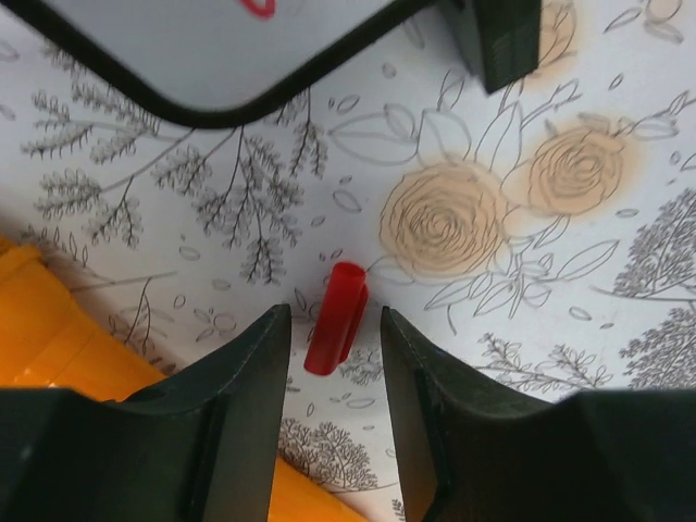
The whiteboard near (211, 54) — depth? I need it in centimeters. Write numbers in words. Nine centimetres
Which side would I find the whiteboard near (211, 54) on relative to my fingers, left or right? Left
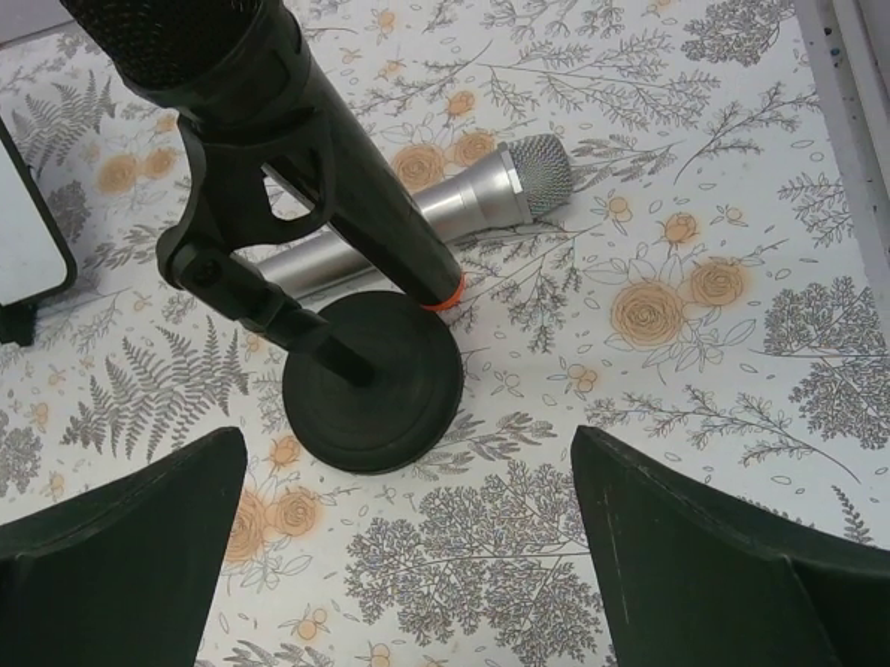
The thin black-framed whiteboard near (2, 254) — depth? I need it in centimeters. Write numbers in words. Forty-three centimetres
Which side would I find the thin black-framed whiteboard near (2, 254) on relative to my fingers, left or right? Left
